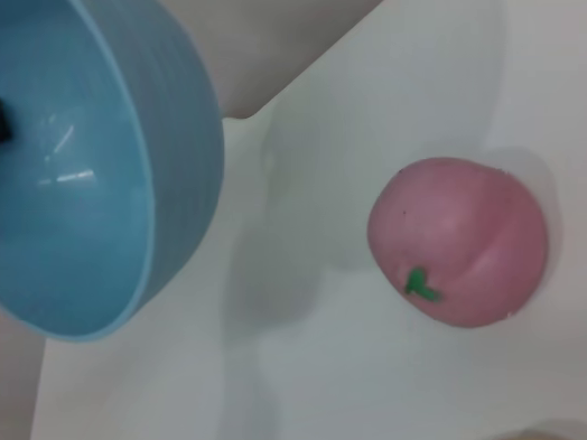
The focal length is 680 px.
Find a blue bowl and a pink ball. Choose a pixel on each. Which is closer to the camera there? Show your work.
Blue bowl: pixel (74, 218), depth ≈ 32.4 cm
Pink ball: pixel (457, 235), depth ≈ 22.5 cm
Compare the depths: 22.5 < 32.4
Answer: pink ball
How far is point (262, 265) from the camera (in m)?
0.408
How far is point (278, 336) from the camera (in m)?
0.374
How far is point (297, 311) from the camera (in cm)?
36.5
